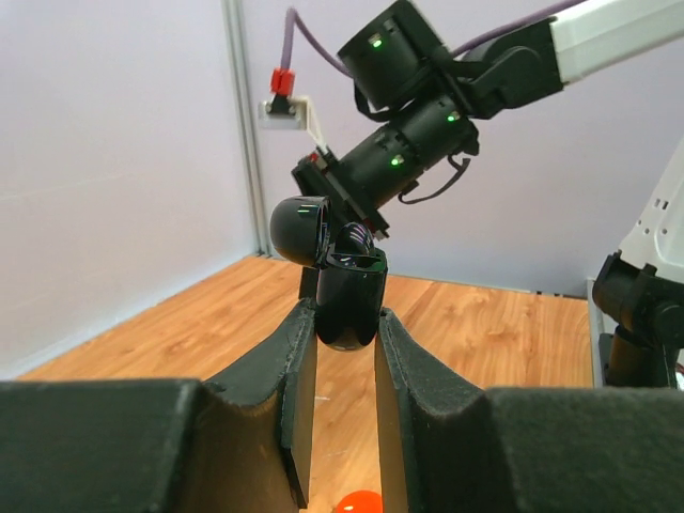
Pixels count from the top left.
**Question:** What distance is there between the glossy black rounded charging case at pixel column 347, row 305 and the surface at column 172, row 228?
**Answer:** 78.8 cm

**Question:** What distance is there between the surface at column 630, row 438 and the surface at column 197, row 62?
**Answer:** 95.1 cm

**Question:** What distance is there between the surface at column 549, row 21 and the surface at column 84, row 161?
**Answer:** 66.4 cm

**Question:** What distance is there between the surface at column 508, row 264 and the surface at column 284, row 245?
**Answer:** 77.7 cm

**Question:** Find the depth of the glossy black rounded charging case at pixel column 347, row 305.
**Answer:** 11.8 cm

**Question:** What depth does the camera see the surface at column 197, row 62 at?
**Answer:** 82.7 cm

